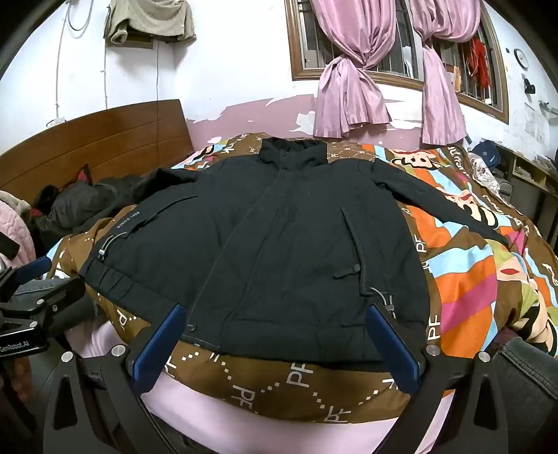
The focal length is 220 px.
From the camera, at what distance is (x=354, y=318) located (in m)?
0.201

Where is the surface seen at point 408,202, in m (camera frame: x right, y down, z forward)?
(0.289, -0.085, 0.396)

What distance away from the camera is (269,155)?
655mm

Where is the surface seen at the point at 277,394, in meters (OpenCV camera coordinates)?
(0.002, 0.150, 0.171)

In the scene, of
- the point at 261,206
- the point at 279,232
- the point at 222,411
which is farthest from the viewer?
the point at 261,206

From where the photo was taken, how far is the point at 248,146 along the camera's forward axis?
1.048 meters

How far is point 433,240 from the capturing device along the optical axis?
0.306 meters

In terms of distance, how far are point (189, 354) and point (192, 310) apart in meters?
0.053

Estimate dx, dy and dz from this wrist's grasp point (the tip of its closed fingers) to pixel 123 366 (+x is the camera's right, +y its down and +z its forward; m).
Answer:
(-0.058, 0.010, -0.074)

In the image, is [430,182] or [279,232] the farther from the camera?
[430,182]

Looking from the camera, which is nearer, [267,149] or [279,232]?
[279,232]

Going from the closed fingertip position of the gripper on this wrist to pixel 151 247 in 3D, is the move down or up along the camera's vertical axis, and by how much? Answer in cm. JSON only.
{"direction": "up", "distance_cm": 2.8}

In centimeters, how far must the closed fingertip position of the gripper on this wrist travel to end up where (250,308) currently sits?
11.0

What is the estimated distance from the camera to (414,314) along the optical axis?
0.183 meters

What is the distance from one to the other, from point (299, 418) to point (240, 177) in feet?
1.750

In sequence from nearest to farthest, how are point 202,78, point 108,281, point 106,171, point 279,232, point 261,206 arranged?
1. point 108,281
2. point 279,232
3. point 261,206
4. point 106,171
5. point 202,78

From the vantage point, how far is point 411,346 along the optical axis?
0.067m

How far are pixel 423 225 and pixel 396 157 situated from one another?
0.845 meters

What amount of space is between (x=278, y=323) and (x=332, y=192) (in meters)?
0.316

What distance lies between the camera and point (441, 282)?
21.0 cm

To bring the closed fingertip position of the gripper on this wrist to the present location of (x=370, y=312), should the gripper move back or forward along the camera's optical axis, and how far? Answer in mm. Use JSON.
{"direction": "back", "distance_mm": 28}

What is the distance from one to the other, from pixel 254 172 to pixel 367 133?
1014 mm

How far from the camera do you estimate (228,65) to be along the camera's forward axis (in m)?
1.087

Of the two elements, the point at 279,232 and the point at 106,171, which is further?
the point at 106,171

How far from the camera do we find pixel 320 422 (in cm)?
15.5

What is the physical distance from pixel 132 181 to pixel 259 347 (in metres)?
0.910

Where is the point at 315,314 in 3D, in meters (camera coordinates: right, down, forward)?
(0.041, 0.075, 0.209)
